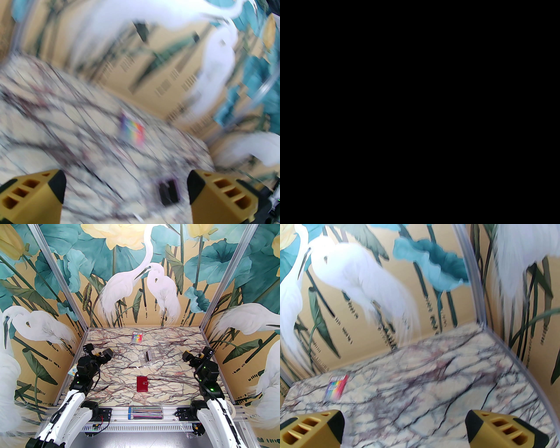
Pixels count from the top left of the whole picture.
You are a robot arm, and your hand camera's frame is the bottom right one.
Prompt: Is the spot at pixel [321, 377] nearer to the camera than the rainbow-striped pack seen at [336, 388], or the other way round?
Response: The rainbow-striped pack seen at [336, 388]

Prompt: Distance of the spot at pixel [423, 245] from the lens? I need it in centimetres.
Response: 44.5 centimetres

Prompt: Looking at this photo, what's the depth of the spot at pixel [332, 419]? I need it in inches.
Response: 2.8 inches

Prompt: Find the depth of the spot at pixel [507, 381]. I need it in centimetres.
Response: 29.7 centimetres

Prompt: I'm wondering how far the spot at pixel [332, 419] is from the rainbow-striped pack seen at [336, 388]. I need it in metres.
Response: 0.521 metres

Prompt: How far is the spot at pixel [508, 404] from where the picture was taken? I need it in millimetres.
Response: 248 millimetres

